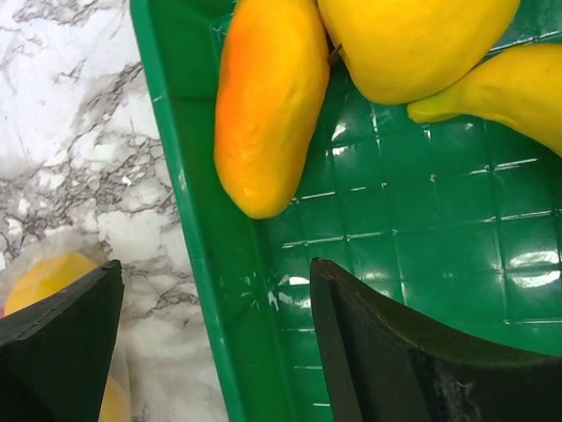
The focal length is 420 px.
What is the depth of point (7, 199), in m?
0.36
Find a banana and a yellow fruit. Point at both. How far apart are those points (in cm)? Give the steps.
Banana: at (521, 88), depth ≈ 15.2 cm
Yellow fruit: at (275, 75), depth ≈ 18.7 cm
Offset in the image plane ≈ 8.9 cm
Depth offset = 18.7 - 15.2 = 3.5 cm
Straight-line distance = √(offset in the image plane² + depth offset²) = √(8.9² + 3.5²) = 9.6 cm
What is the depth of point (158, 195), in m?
0.30
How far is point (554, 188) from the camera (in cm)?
20.1
